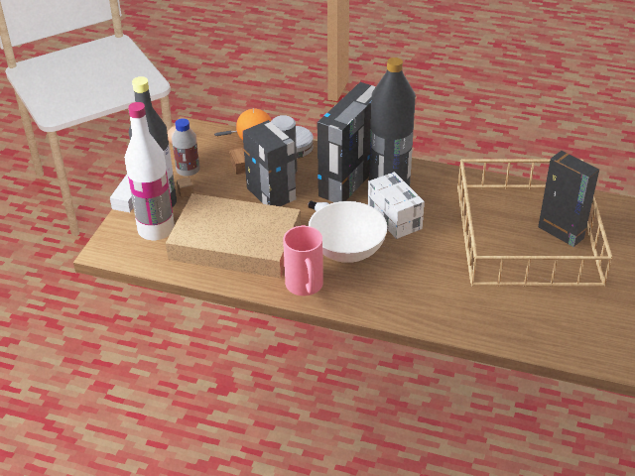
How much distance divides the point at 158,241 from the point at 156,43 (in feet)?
8.08

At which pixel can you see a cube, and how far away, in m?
(185, 186), 2.093 m

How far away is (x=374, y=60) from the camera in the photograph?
13.625 ft

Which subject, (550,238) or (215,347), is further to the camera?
(215,347)

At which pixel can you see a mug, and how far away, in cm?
(303, 264), 183.0 cm

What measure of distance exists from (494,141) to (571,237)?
1797 millimetres

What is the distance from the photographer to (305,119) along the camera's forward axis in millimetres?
3842

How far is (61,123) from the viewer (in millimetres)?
3054

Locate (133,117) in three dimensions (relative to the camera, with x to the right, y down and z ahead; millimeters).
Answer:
(-342, -224, 1837)

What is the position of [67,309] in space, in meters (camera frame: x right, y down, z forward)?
(-0.781, 0.225, 3.089)

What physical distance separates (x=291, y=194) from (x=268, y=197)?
55 mm

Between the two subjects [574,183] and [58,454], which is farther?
[58,454]

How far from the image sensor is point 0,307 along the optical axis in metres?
3.10

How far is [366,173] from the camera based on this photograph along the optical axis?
7.008 ft

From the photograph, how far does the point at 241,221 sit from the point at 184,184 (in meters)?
0.19

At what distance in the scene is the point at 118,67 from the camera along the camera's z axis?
3.28m

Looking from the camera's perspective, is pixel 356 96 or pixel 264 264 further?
pixel 356 96

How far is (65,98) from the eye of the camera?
314.8 centimetres

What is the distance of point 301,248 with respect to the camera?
74.71 inches
